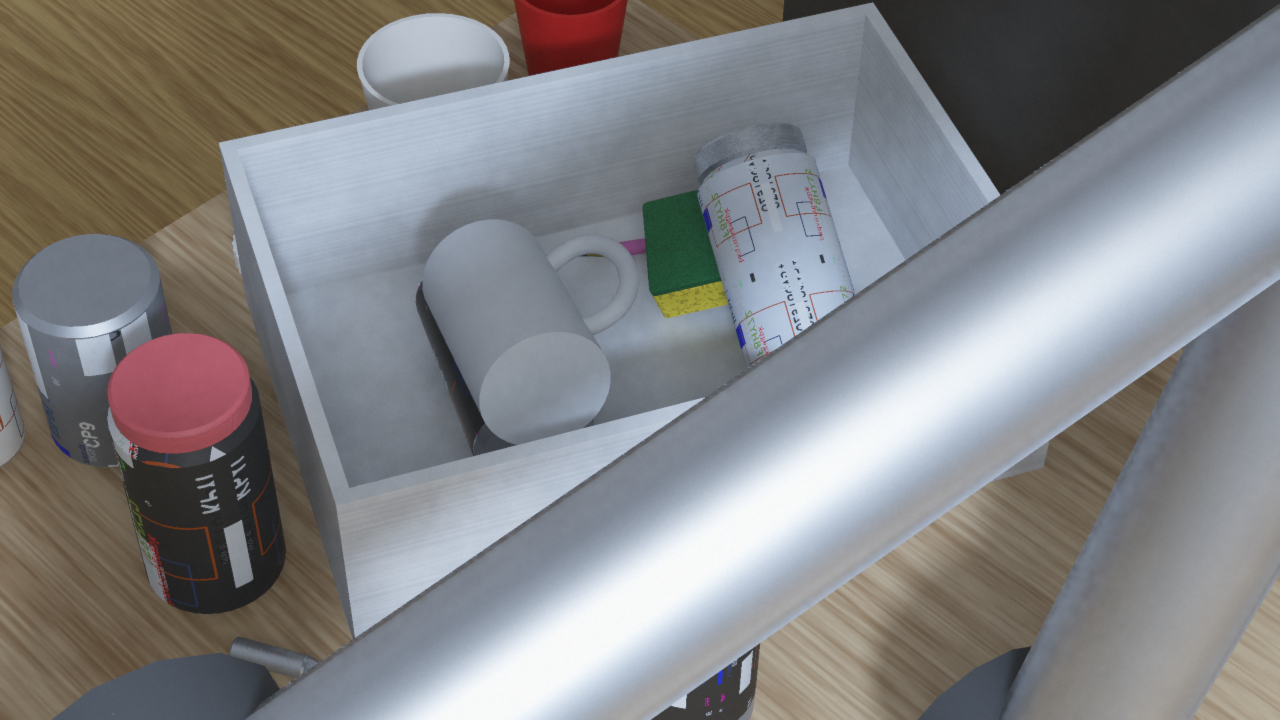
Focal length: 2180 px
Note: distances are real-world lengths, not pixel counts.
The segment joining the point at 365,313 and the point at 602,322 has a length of 23 centimeters.
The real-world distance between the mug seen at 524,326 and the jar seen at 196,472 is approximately 17 centimeters.
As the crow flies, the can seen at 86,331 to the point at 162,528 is 11 centimeters.
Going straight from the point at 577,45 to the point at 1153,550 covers 64 centimeters.
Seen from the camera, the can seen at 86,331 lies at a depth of 109 centimeters.
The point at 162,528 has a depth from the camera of 105 centimeters.
